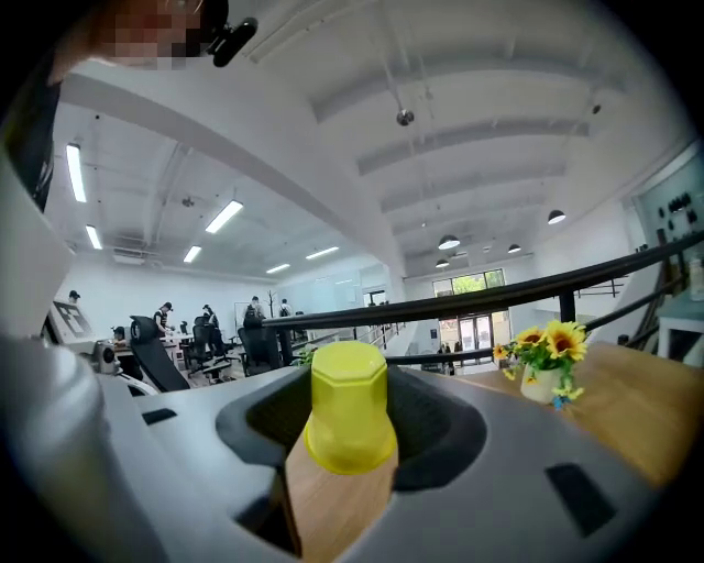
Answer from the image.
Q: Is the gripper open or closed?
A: Open
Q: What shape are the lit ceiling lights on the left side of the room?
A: Long, straight bars
Q: i need the depth for the yellow cup at (x=348, y=420)
Reply in plain English.
A: The distance from the camera to the yellow cup at (x=348, y=420) is 8 centimeters.
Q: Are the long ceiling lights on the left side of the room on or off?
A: The long ceiling lights are on.
